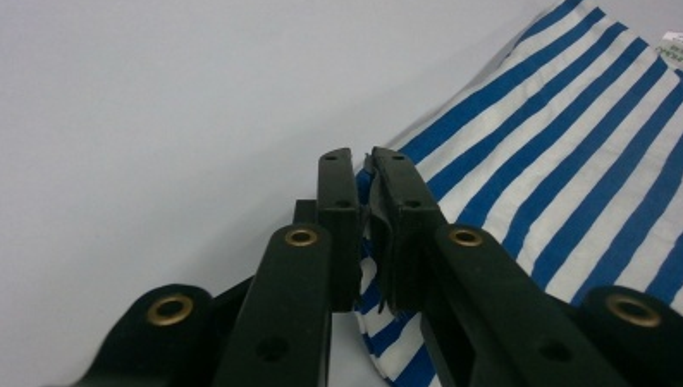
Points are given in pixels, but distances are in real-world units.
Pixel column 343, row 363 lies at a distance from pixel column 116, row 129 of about 12.9 cm.
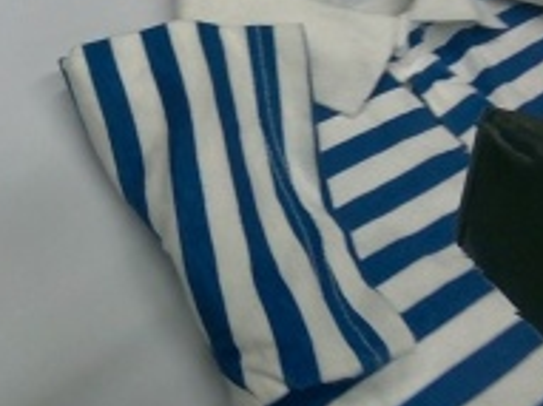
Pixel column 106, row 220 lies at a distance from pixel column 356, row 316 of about 7.7 cm.
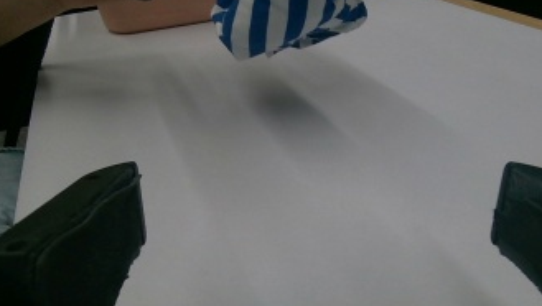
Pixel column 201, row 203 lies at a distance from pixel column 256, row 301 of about 6.7 cm.
